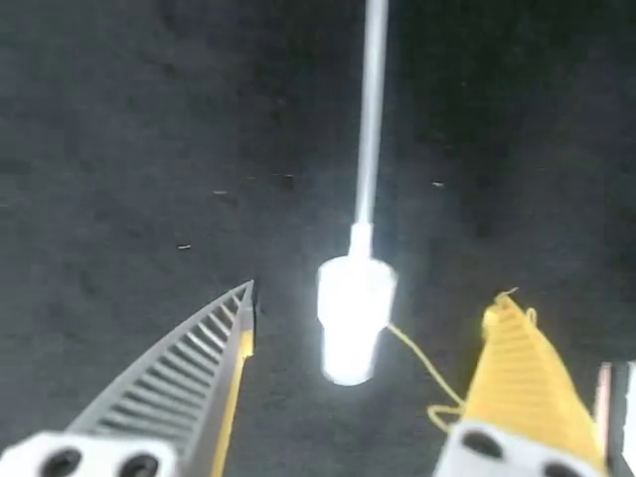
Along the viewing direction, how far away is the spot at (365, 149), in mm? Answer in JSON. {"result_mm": 138}
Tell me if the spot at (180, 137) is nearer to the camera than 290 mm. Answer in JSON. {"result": true}
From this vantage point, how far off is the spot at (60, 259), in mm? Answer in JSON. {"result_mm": 180}
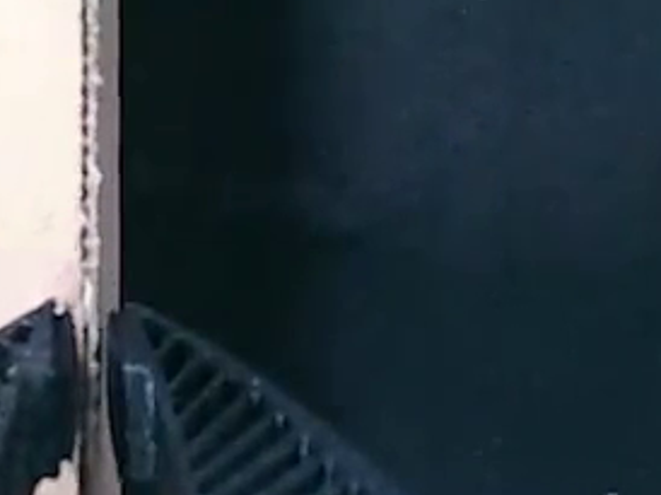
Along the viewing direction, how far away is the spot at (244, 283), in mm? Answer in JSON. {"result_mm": 160}
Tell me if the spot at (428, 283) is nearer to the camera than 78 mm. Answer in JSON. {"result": false}
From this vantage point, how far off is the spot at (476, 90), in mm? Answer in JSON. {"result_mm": 164}
